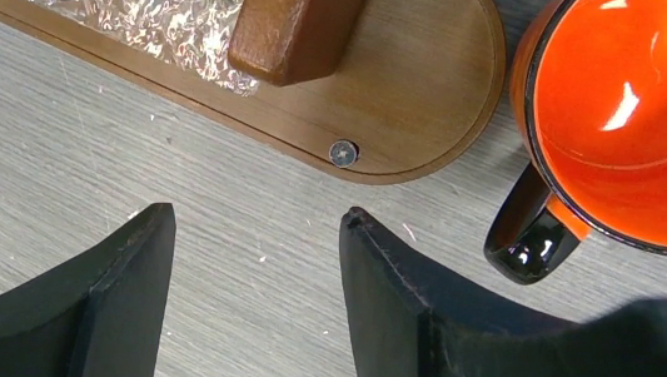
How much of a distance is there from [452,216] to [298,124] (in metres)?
0.084

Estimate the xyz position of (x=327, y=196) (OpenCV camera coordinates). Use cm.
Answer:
(-0.4, 0.3, 26.9)

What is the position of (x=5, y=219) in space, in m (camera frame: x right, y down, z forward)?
(-0.205, 0.020, 0.317)

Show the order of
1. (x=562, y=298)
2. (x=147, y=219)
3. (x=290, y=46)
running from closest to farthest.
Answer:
1. (x=147, y=219)
2. (x=290, y=46)
3. (x=562, y=298)

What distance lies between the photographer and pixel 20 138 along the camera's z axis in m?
0.300

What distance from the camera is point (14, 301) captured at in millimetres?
78

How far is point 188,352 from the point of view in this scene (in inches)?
12.18

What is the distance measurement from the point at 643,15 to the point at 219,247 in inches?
8.50

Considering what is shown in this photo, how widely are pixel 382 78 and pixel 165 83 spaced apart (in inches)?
3.93

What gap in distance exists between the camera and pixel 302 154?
0.238 m

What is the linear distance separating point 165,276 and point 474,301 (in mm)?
81

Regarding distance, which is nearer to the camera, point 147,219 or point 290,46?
point 147,219

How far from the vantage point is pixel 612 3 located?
0.216 m

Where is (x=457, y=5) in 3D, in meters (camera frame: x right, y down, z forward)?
(0.047, -0.070, 0.210)

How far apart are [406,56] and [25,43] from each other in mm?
216

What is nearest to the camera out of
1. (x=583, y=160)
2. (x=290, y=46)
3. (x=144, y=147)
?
(x=290, y=46)

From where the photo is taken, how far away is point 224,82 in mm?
165

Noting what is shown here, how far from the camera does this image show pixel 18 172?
30.6 centimetres

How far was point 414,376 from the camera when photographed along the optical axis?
79mm

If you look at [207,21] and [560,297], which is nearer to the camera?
[207,21]

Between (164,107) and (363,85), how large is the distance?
4.48 inches

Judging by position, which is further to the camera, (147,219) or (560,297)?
(560,297)

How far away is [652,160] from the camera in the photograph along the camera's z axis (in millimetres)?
228
